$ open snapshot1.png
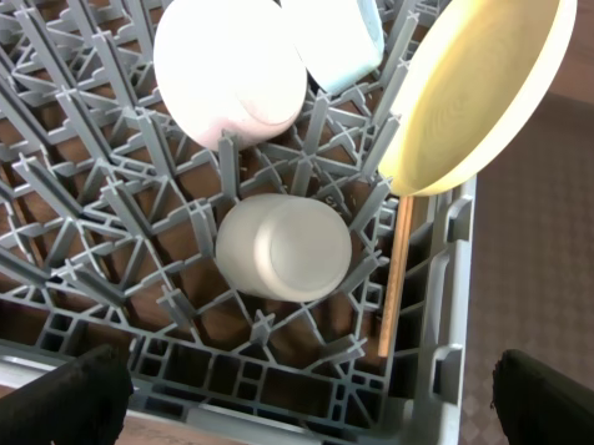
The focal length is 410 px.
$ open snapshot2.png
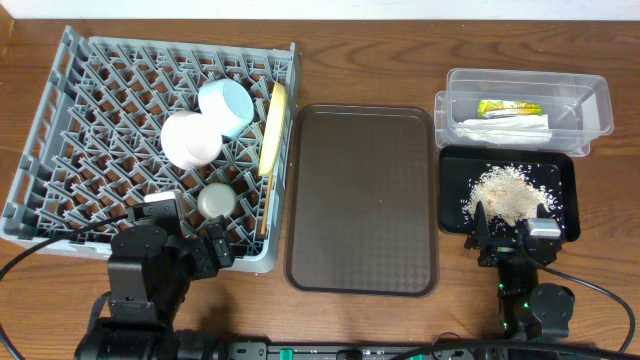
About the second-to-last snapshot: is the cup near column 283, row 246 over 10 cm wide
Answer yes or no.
No.

